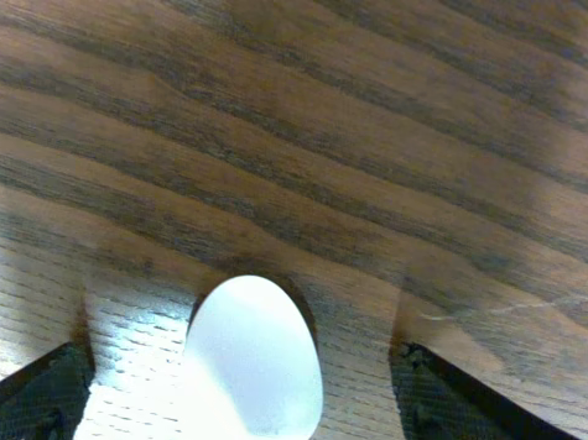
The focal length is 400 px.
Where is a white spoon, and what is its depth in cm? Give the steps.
Pixel: (251, 394)
Endpoints: (183, 360), (317, 360)
Size in pixels = 317 - 183 = 134 px
Real size ~ 3.1 cm
Depth = focal length * real size / size in pixels = 400 * 3.1 / 134 = 9.3 cm
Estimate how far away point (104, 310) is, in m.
0.093
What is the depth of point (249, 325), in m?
0.091
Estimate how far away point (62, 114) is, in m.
0.078
